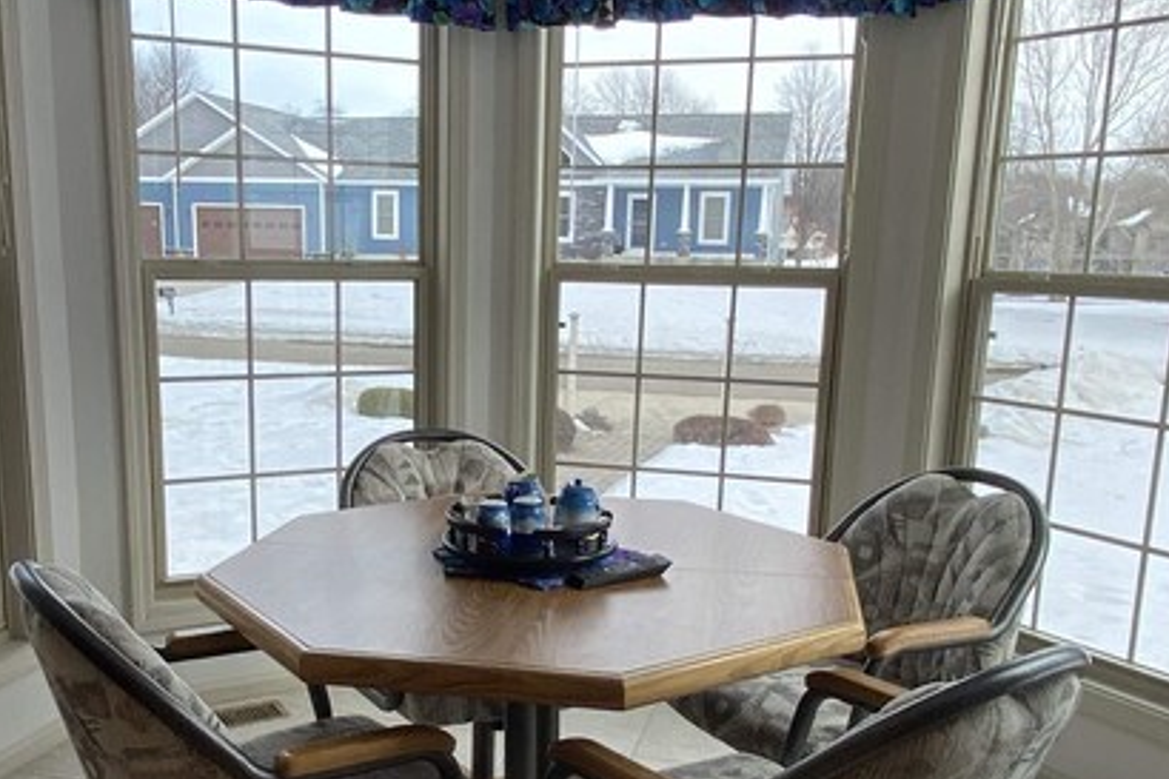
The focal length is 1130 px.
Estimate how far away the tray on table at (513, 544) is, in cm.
227.3
